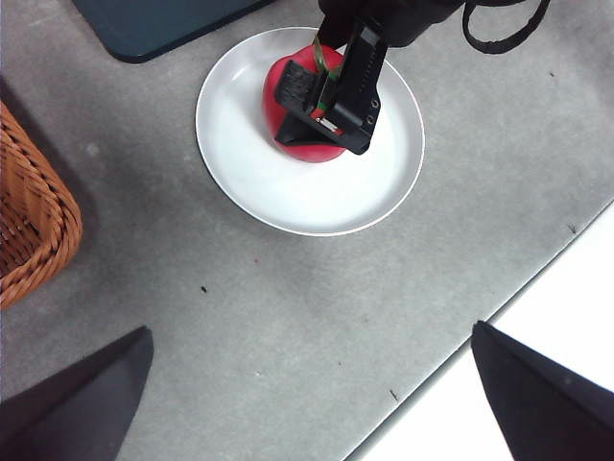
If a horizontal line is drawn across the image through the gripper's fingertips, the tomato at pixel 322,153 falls above it.
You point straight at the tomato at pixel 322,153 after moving 6 mm to the right and 10 mm up.
